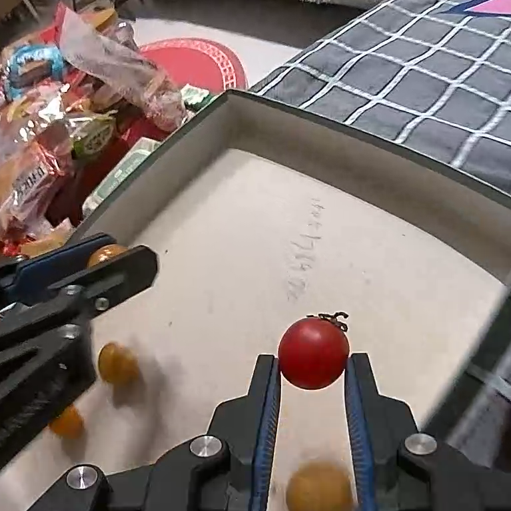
- Is the red cherry tomato at (314,354) too wide relative to a 4.4 centimeters gripper opening? Reply YES or NO.
= NO
- With respect to the image's vertical axis, is the red cherry tomato at (314,354) displaced down or up from the tray at (387,157)?
= down
- Answer farther or closer: relative to the camera, which way must the red cherry tomato at (314,354) move to reach the tray at (387,157)?
= farther
